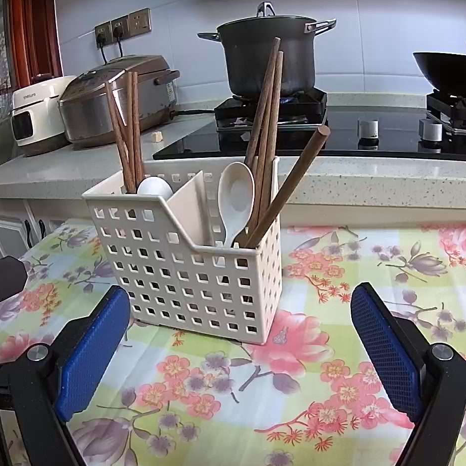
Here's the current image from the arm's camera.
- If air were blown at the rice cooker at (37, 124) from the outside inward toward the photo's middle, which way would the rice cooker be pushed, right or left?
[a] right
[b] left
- a
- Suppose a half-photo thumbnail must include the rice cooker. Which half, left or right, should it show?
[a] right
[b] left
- b
